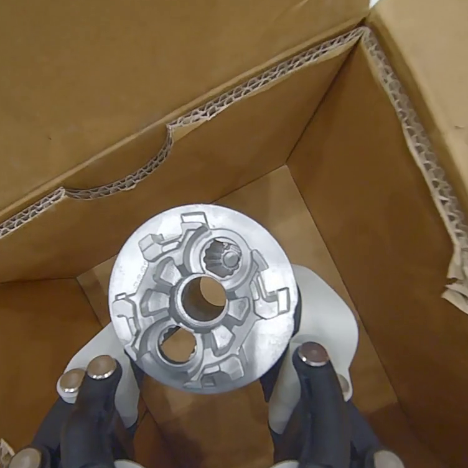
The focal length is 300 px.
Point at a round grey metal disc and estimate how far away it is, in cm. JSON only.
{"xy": [181, 246], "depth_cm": 9.0}
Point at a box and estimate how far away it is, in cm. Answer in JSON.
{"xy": [432, 155], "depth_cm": 11.9}
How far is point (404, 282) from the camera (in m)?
0.175
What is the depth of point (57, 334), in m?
0.212
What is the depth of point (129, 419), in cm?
8.7
